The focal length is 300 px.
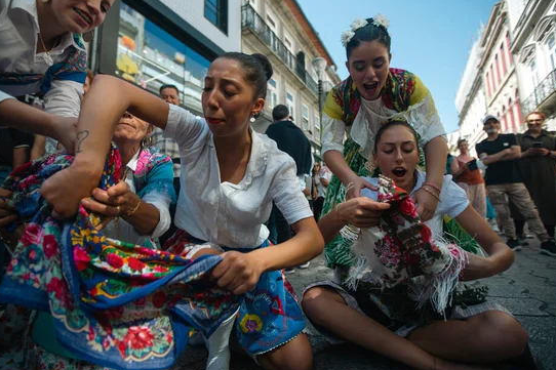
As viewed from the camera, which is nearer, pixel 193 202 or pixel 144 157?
pixel 193 202

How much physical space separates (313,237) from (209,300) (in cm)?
45

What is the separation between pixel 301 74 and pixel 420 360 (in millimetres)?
15938

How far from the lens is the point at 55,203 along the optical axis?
0.80 m

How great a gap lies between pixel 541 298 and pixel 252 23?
11171mm

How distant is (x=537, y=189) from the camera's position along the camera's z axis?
4199mm

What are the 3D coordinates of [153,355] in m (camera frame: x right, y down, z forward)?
(-0.35, 0.48, 0.86)

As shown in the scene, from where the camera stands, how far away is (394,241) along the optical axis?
1.24m

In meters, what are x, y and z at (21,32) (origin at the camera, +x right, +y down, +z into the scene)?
(-1.00, -0.60, 1.14)

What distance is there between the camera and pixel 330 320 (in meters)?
1.39

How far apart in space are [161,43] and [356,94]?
6.92 m

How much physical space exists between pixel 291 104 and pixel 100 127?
14.7 meters

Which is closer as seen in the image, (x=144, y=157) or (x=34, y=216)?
(x=34, y=216)

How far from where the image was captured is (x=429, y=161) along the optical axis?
1.68 meters

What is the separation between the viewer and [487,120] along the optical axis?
15.9ft

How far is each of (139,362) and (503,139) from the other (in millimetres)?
5332

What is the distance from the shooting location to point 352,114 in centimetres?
193

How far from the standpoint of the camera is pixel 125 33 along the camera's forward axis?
6257 millimetres

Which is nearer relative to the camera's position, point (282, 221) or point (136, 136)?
point (136, 136)

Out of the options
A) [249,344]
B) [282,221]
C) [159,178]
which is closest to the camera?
[249,344]

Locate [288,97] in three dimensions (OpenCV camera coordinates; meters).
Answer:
(0.52, -4.28, 14.69)

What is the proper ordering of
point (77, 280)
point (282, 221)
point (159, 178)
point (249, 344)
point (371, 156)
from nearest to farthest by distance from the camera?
point (77, 280)
point (249, 344)
point (159, 178)
point (371, 156)
point (282, 221)

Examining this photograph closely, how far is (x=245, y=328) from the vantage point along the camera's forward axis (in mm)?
1350
